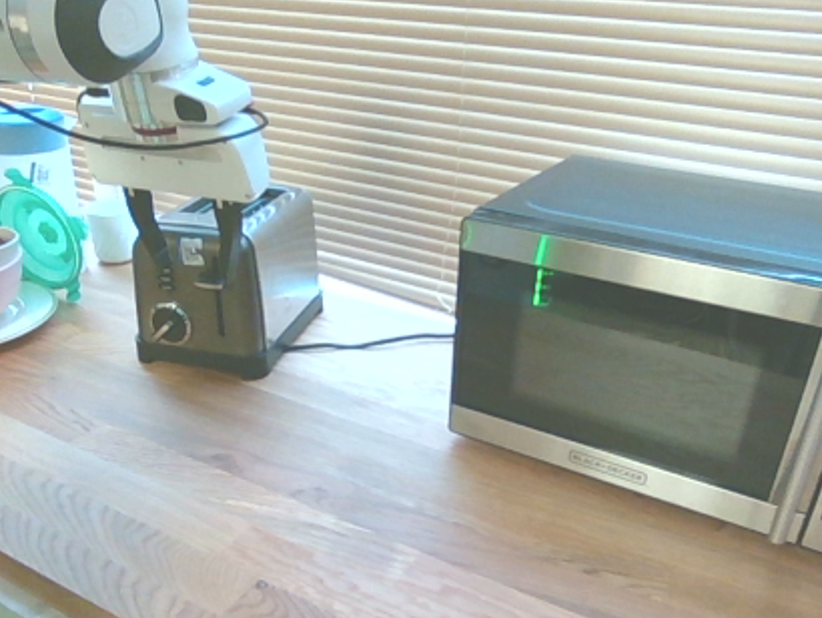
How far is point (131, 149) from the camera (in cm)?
77.6
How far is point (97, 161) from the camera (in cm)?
80.3
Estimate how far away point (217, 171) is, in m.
0.748
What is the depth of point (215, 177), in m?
0.753
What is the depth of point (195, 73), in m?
0.716
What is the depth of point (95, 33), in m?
0.593
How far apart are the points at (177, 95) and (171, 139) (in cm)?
6.2
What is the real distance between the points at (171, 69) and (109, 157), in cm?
13.9
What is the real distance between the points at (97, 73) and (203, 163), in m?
0.147
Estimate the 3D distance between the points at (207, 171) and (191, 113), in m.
0.062
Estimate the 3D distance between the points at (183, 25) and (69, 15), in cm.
13.5
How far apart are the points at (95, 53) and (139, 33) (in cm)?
4.6
